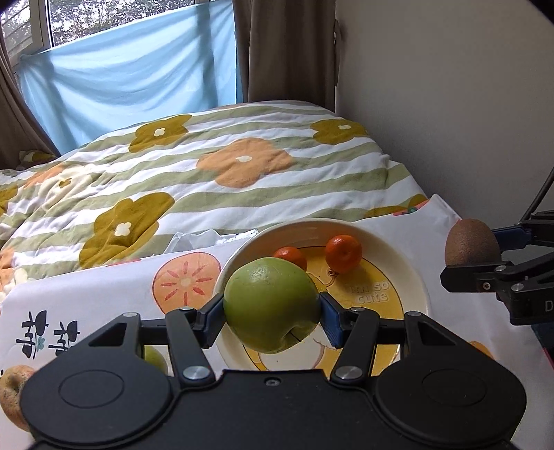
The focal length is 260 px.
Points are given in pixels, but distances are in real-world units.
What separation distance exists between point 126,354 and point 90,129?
5.414 feet

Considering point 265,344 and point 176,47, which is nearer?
point 265,344

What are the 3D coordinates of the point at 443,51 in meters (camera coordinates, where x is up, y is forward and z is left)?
(0.607, 0.520, -0.549)

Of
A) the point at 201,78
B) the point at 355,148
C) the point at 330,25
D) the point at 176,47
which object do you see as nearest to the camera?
the point at 355,148

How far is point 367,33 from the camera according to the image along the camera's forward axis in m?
0.805

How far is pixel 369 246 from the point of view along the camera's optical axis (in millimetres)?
269

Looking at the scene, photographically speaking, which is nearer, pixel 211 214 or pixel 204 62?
pixel 211 214

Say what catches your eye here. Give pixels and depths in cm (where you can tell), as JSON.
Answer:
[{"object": "fruit-print cloth", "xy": [104, 294], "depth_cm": 25.8}, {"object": "flowered quilt", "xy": [242, 163], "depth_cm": 76.3}, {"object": "reddish apple", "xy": [11, 390]}, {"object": "large green apple", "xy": [271, 305], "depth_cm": 11.7}, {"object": "cream bowl", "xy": [412, 270], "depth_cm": 23.3}, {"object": "small green apple", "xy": [153, 358], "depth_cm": 17.6}]

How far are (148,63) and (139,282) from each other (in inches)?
53.84

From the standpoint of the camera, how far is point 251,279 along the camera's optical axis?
0.412ft

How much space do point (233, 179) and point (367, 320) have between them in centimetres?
66.2

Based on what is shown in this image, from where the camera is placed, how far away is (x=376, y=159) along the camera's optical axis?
72.1 cm

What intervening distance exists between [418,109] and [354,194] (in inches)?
19.35

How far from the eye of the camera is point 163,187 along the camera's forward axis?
2.276 feet

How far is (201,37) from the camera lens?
1.032 m

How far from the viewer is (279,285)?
0.121 m

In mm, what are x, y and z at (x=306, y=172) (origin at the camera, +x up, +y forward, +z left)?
(197, 731, -99)

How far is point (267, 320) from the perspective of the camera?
0.116 meters
